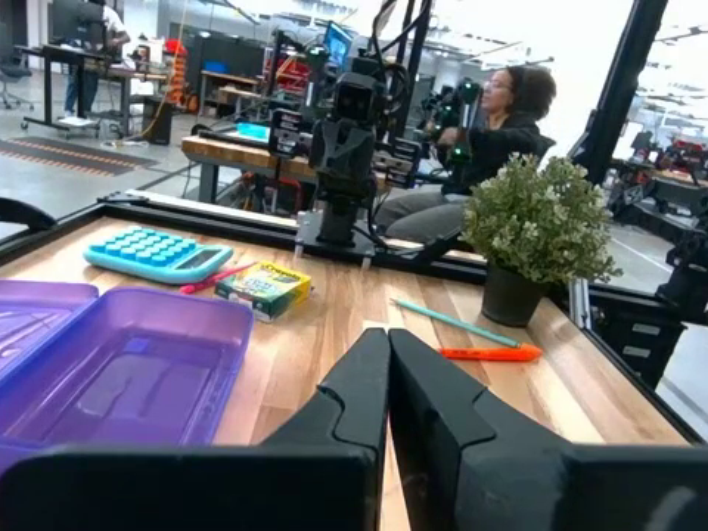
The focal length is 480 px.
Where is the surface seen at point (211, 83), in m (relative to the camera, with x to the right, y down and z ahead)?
(-1.466, -1.875, 4.906)

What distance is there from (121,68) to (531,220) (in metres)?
5.386

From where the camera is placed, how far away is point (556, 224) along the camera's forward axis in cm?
54.4

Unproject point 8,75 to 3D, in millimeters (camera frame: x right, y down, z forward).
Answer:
(-3868, -2120, 5277)

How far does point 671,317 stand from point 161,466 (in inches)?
36.60

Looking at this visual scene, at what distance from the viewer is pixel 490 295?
25.33 inches

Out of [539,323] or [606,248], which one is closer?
[606,248]

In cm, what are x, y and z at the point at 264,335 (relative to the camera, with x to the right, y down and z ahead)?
(-9.3, 7.3, 49.8)

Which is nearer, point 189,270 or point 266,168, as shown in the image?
point 189,270

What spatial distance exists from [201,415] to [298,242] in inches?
16.30

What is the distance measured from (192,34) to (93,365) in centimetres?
517.5

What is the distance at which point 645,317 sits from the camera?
0.785 metres

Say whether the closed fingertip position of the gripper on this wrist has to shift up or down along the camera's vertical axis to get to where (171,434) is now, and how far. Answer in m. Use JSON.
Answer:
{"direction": "down", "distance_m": 0.100}

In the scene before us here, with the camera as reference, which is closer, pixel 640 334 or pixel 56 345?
pixel 56 345

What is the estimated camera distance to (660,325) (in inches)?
31.05

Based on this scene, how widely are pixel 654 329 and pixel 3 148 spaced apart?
5.135 meters

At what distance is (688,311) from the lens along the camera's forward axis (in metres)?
0.790

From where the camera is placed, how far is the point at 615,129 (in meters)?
0.694

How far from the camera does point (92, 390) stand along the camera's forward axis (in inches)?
14.36

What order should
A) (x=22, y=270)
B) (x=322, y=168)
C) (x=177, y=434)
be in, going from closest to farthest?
1. (x=177, y=434)
2. (x=22, y=270)
3. (x=322, y=168)

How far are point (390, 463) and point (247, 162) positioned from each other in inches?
60.33

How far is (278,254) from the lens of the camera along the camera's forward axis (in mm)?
736

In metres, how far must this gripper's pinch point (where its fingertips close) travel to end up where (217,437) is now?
0.280

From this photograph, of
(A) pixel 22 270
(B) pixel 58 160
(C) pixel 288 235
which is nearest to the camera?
(A) pixel 22 270

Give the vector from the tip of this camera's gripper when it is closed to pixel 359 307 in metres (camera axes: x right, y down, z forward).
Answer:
(-0.003, 0.034, 0.500)

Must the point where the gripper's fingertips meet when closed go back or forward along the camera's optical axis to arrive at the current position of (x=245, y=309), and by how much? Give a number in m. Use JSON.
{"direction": "forward", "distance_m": 0.358}

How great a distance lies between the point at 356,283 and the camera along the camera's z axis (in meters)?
0.684
